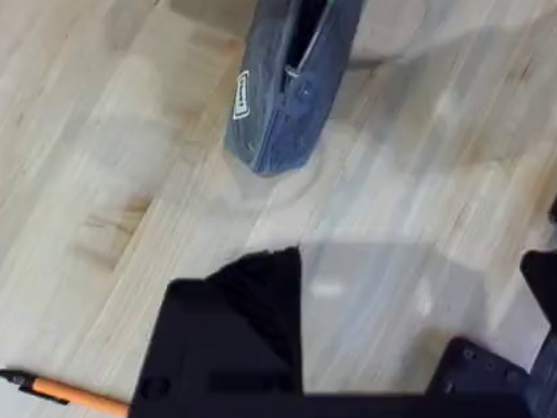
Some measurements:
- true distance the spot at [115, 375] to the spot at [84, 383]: 3 cm
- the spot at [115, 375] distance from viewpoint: 42 cm
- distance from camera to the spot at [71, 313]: 43 cm
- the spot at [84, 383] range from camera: 42 cm
